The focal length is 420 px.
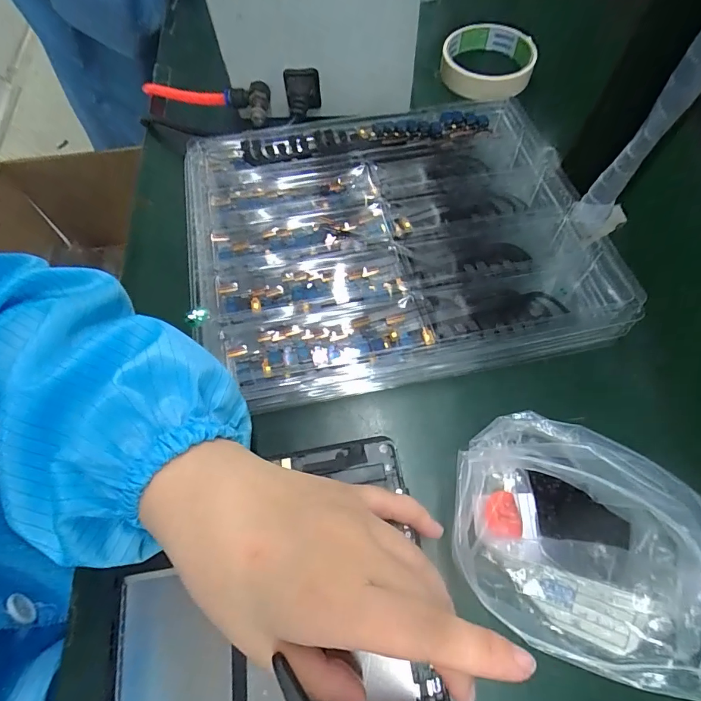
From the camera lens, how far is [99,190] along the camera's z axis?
65.4 centimetres

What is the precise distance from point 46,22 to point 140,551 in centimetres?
78.1

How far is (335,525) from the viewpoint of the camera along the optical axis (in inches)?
6.71

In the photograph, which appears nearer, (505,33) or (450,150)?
(450,150)

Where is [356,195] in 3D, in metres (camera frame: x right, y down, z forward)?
(0.005, -0.115, 0.309)

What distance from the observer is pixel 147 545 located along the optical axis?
0.649 feet

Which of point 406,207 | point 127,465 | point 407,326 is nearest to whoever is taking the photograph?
point 127,465

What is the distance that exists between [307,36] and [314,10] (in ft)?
0.098

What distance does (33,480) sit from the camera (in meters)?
0.186

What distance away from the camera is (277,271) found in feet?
0.944

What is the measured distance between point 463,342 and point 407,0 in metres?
0.248

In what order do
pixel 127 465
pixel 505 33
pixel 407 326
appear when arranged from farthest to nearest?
pixel 505 33
pixel 407 326
pixel 127 465

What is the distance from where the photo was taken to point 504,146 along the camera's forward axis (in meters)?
0.338

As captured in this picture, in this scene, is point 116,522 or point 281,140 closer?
point 116,522

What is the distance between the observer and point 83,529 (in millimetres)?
180

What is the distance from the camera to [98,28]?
1.808 feet

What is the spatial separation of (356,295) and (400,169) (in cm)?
11.7

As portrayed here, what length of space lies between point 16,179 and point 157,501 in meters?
0.704

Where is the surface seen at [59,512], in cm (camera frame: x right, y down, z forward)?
(-11.9, 6.6, 17.1)

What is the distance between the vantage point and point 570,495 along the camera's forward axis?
0.236 metres

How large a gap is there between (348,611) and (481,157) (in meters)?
0.328

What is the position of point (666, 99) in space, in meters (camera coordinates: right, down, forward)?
(0.178, -0.142, 0.232)
